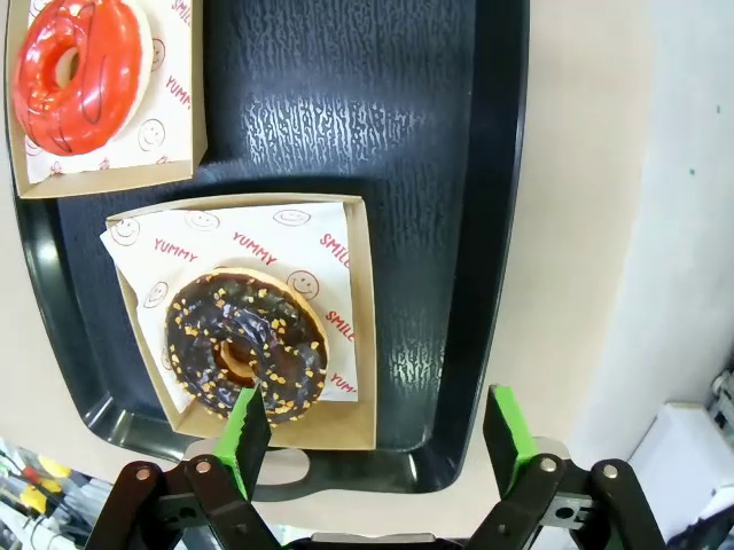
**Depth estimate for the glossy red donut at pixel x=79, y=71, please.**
145 mm from the camera.

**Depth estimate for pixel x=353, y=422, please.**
246 mm from the camera.

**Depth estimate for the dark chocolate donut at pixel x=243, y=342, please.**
194 mm from the camera.

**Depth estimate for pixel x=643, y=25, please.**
155 mm from the camera.

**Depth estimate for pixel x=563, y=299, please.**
225 mm from the camera.

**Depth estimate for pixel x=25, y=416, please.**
324 mm from the camera.

